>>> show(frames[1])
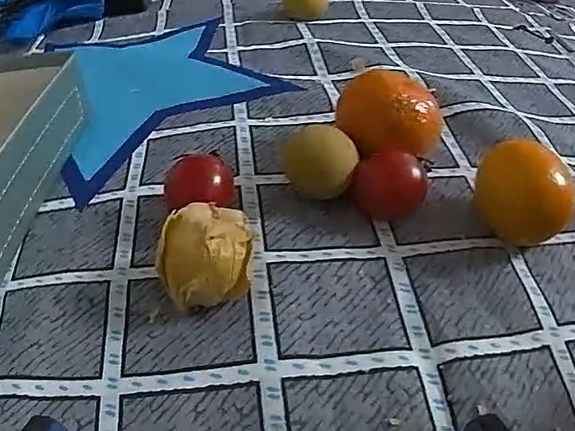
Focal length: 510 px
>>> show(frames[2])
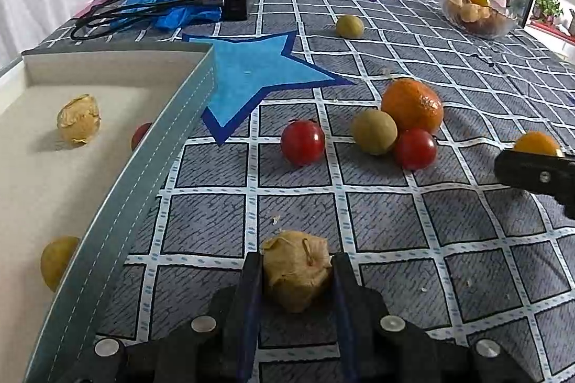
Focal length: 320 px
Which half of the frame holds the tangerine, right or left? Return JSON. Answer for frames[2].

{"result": "right"}

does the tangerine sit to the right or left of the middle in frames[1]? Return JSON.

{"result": "right"}

